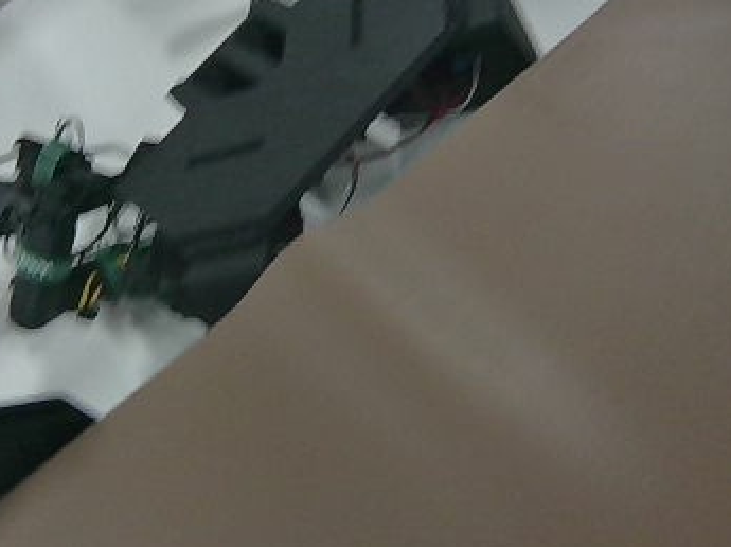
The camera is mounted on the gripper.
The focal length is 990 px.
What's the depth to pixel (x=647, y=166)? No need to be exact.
17 inches

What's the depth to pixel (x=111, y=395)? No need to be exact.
26 inches

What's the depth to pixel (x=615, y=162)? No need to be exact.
18 inches

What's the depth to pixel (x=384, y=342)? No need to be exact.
18 inches

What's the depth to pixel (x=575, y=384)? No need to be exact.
16 inches

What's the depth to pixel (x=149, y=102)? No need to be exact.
32 inches

